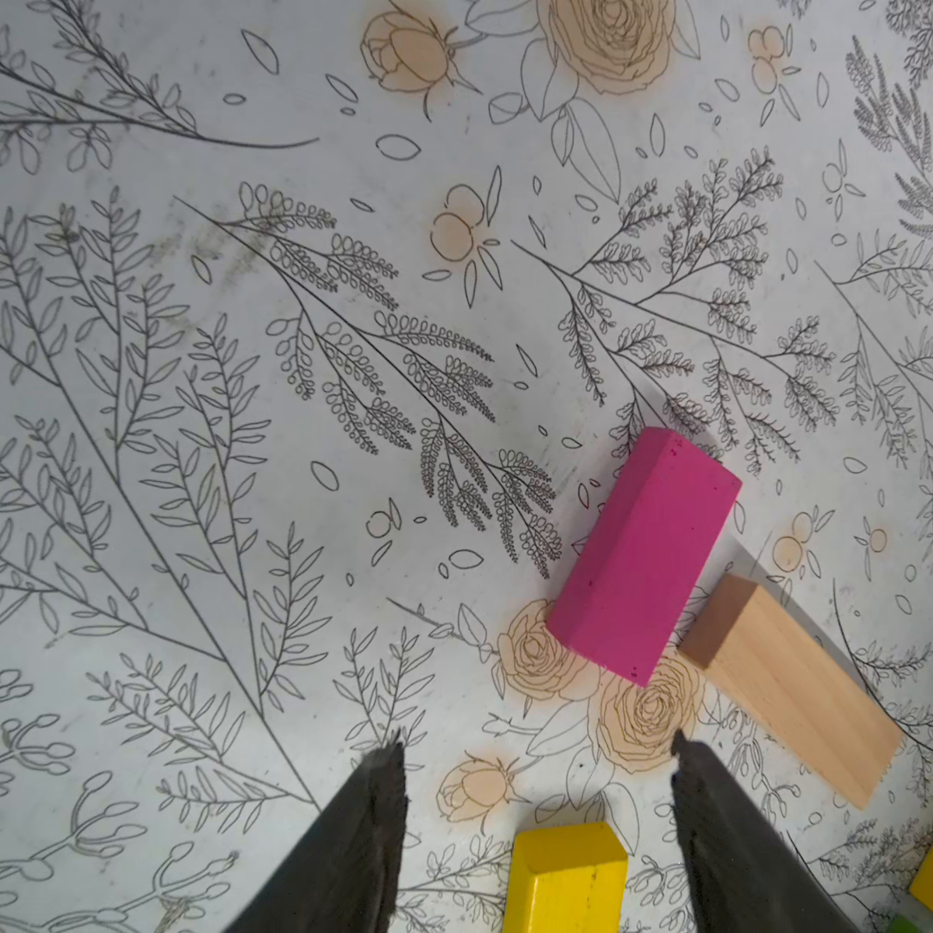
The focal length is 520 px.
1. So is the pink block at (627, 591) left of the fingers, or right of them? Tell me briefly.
Easy: right.
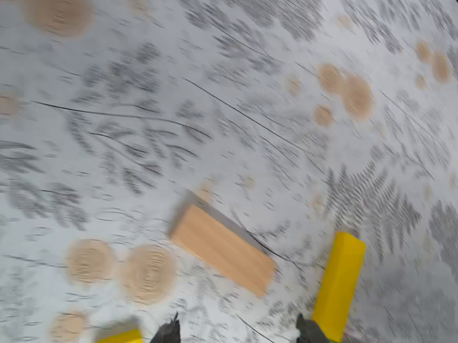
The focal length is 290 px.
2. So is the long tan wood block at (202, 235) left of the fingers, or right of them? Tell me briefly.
Easy: left.
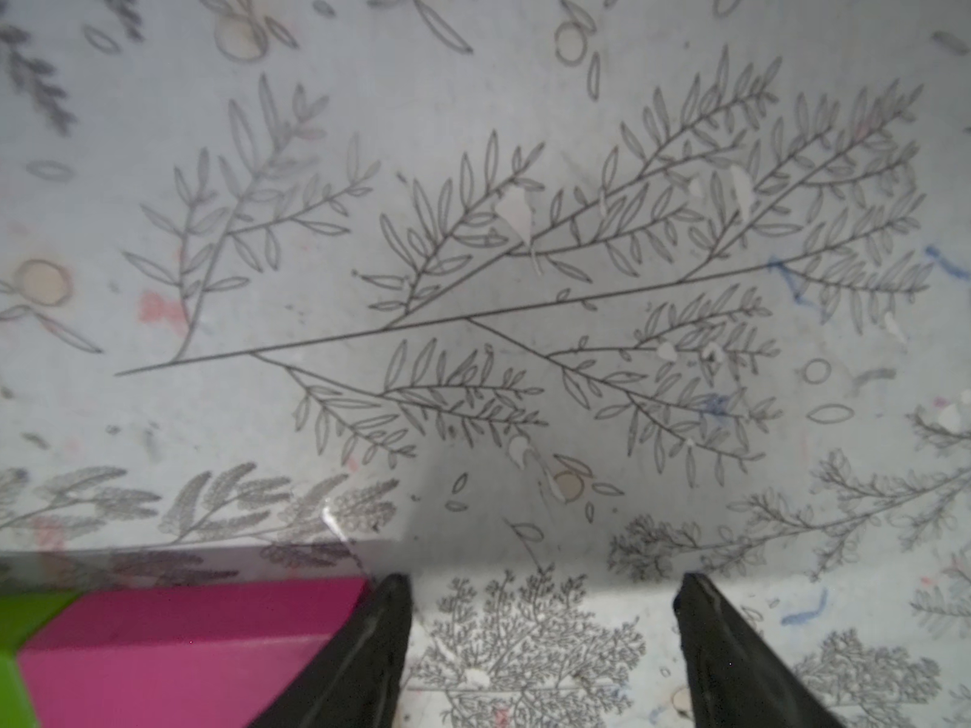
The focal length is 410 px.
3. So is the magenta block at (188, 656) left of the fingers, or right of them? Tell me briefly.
Easy: left.
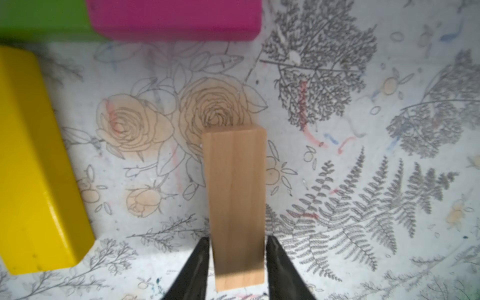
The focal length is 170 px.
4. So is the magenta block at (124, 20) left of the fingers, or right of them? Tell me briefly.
Easy: left.
